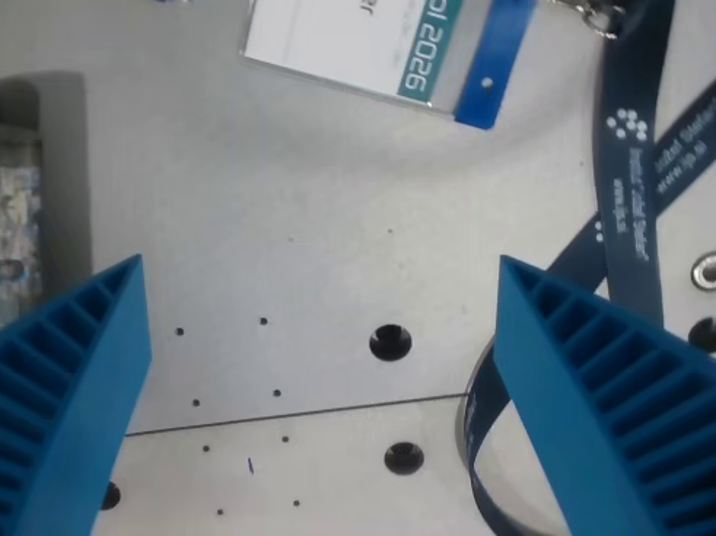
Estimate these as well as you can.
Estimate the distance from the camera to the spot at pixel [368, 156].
Approx. 34.2 centimeters
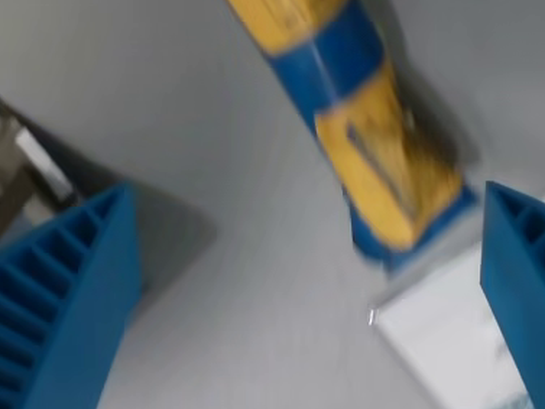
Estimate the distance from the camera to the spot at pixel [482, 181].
Approx. 28.4 centimeters
